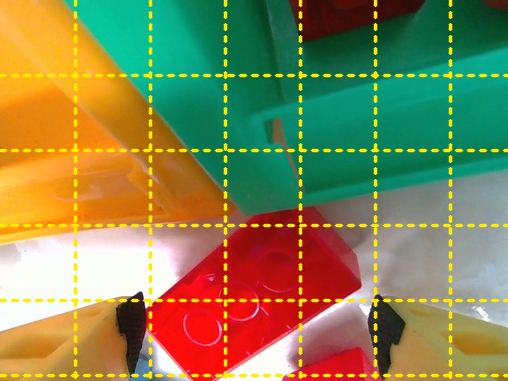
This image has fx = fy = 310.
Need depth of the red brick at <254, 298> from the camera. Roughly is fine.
4 inches.
